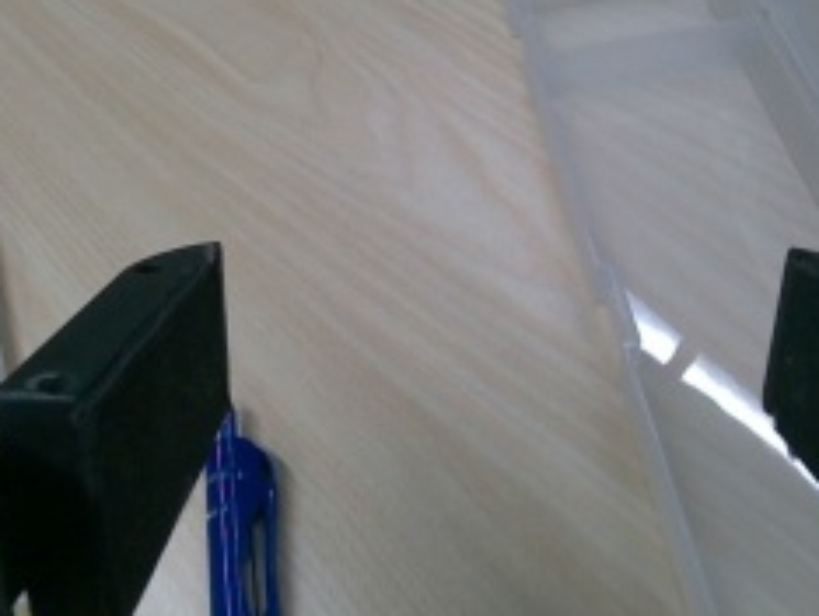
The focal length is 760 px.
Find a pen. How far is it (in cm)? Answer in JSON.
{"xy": [246, 537], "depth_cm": 16.8}
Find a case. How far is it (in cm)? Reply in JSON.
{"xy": [803, 162], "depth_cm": 21.9}
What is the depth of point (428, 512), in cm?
17.6
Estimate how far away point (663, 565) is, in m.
0.165
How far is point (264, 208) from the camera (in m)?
0.230
